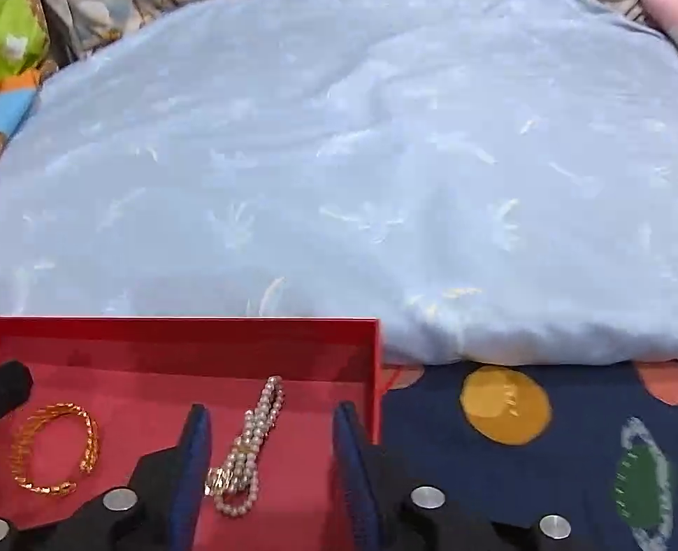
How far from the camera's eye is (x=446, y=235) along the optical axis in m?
0.236

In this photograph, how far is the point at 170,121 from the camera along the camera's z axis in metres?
0.379

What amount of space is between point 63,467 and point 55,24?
34.19 inches

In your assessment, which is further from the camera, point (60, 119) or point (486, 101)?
point (60, 119)

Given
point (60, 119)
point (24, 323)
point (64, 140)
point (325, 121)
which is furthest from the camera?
point (60, 119)

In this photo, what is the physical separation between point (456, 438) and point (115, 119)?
44.7 cm

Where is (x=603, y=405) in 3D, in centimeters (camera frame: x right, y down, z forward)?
(14.3, 6.4, 19.2)

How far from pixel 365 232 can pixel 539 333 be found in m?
0.109

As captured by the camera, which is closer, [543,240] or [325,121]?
[543,240]

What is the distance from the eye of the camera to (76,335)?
205 millimetres

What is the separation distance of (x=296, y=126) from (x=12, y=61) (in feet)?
2.035

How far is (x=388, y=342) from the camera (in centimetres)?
20.5

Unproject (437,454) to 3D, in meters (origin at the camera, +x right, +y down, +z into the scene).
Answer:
(0.048, 0.081, 0.186)

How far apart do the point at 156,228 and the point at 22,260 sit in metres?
0.115

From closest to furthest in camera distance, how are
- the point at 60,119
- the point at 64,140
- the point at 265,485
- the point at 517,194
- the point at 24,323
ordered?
the point at 265,485 < the point at 24,323 < the point at 517,194 < the point at 64,140 < the point at 60,119

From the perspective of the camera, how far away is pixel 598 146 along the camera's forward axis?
309mm

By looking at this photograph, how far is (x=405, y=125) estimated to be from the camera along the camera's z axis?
0.329 metres

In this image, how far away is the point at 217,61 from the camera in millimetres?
507

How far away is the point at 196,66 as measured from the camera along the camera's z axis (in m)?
0.504

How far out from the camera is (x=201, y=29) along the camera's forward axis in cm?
64.2

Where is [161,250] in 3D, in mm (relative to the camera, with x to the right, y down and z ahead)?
(-108, -17, 251)

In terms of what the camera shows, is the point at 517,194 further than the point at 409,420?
Yes

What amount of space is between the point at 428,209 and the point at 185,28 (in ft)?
2.151
